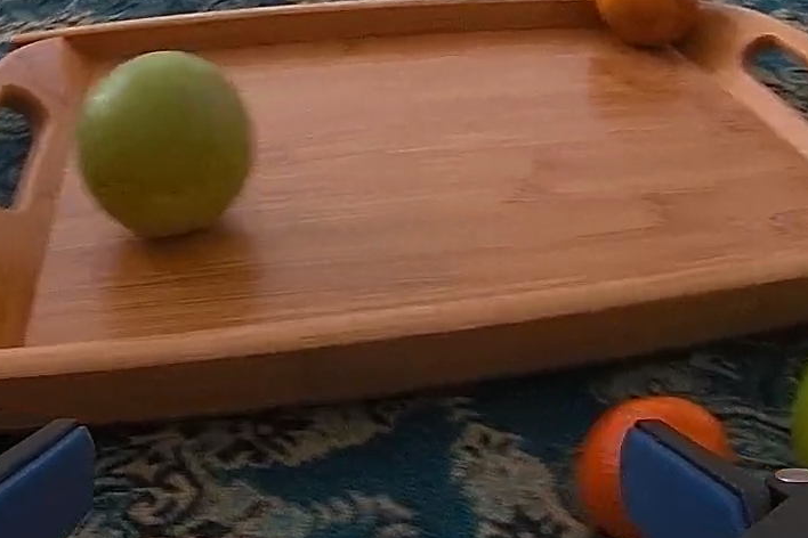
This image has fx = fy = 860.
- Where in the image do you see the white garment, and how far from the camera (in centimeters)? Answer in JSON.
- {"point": null, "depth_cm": null}
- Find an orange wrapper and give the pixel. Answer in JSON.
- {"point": null}
- At which pixel can you see a green apple, and how far away, in centimeters? Answer in JSON.
- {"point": [161, 144], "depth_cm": 25}
- Give a pixel on the wooden tray, and its distance along the optical axis in centimeters. Answer in JSON.
- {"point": [482, 210], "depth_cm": 29}
